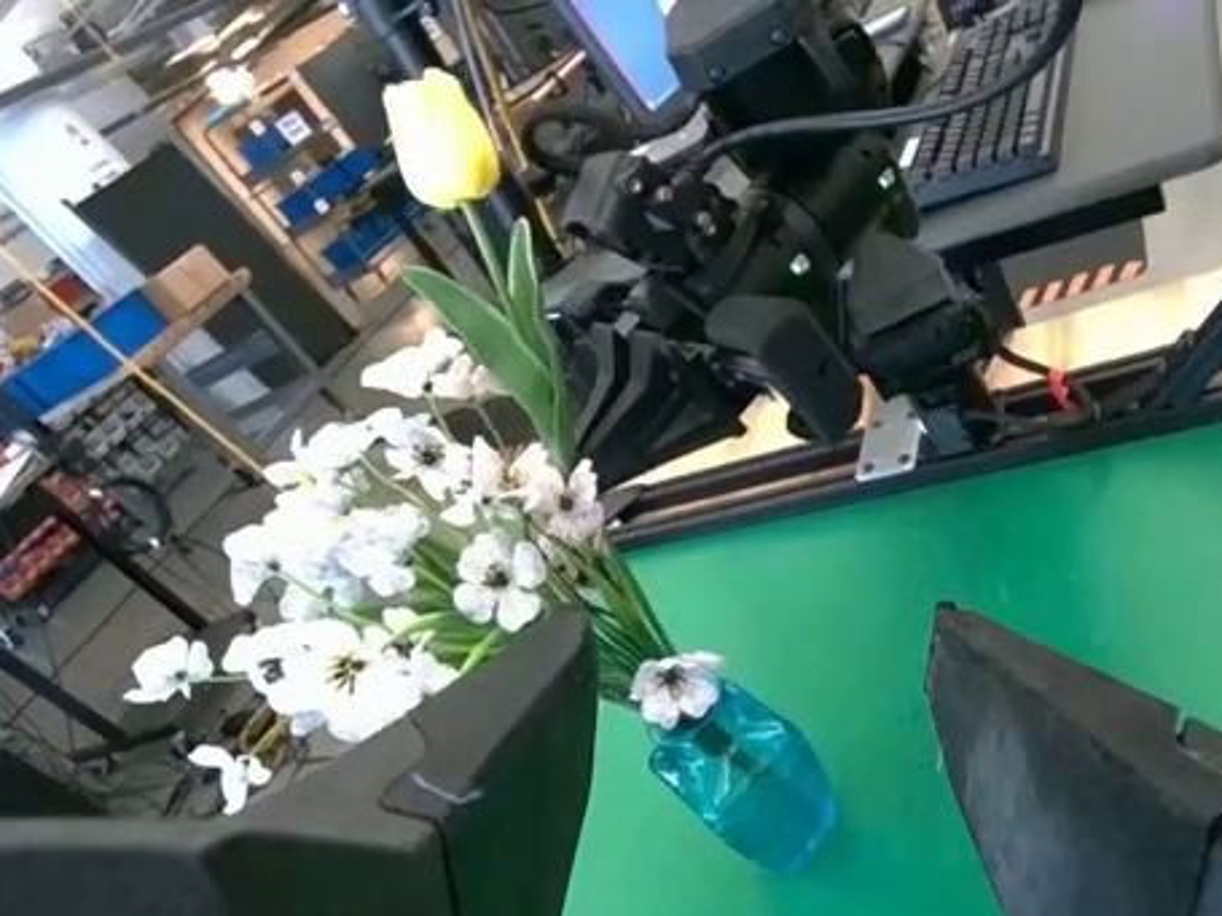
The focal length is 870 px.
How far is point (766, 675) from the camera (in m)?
0.613
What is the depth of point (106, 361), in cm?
362.5
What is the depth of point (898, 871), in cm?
45.7
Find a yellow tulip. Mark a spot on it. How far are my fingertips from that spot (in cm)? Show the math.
Where the fingertips would meet: at (771, 644), depth ~ 11.0 cm
Yellow tulip: at (441, 138), depth ~ 32.5 cm
Ahead = object depth - fingertip depth = 32.5 - 11.0 = 21.5 cm
Right of the fingertips ~ -10.4 cm
Down from the fingertips ~ -15.2 cm
Total distance = sqrt(ahead**2 + right**2 + down**2) = sqrt(21.5**2 + (-10.4)**2 + (-15.2)**2) = 28.3 cm
